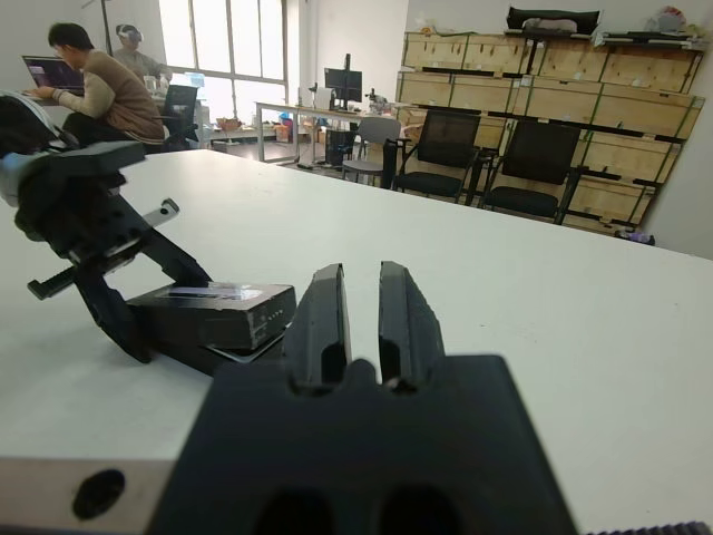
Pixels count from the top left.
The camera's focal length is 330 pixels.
1. Give the depth of the point at <130, 406> relative to the camera. (Unit: inches)
Seen from the camera, the point at <130, 406> lies at a depth of 7.8 inches.
2. Find the depth of the point at <323, 198>. (Unit: inches)
The distance between the lens and the point at <323, 198> is 23.7 inches.
3. Based on this photo, what's the distance between the point at <456, 191> and the point at <323, 198>? (Unit: inches)
Straight-line distance, the point at <456, 191> to the point at <323, 198>: 78.7 inches.
4. What is the distance between the camera and the point at <485, 147>? (Unit: inches)
The distance between the lens and the point at <485, 147> is 103.2 inches.
